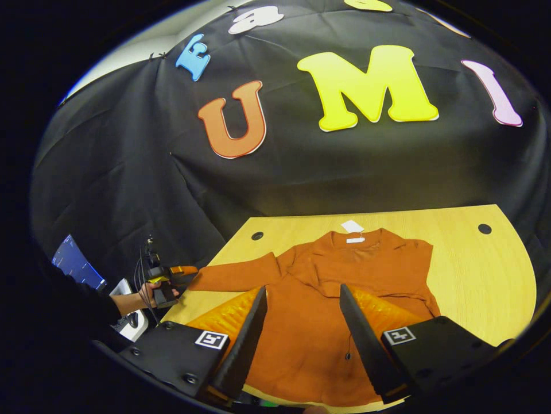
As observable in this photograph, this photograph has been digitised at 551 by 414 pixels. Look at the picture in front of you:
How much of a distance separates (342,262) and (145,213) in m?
0.96

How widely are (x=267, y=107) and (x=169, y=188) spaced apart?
662 millimetres

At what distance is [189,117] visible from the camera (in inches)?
26.80

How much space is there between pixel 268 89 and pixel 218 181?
481 mm

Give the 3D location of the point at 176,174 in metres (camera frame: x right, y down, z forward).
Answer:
(-0.523, -0.191, 0.850)

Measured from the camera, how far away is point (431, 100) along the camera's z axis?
0.28 m

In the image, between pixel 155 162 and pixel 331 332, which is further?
pixel 155 162

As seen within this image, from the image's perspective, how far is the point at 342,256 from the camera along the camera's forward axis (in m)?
0.47

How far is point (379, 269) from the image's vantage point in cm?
36.7

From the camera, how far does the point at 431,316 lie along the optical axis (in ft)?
0.61

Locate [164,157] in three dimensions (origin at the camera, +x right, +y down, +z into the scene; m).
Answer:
(-0.595, -0.294, 0.810)

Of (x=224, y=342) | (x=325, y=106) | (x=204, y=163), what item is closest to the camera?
(x=224, y=342)

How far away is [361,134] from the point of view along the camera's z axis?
0.45 meters

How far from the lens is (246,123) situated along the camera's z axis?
0.60 metres

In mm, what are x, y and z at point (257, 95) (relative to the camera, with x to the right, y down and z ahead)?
(-78, -432, 524)

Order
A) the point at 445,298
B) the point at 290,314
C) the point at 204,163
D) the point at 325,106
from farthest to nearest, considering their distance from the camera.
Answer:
the point at 204,163
the point at 325,106
the point at 290,314
the point at 445,298

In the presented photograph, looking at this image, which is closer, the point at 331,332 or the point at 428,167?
the point at 331,332

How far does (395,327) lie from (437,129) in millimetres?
568

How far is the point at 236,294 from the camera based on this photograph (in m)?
0.48

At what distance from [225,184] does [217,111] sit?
0.36m

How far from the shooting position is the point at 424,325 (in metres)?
0.05

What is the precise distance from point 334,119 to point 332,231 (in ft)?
1.30

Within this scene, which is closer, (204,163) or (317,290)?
(317,290)
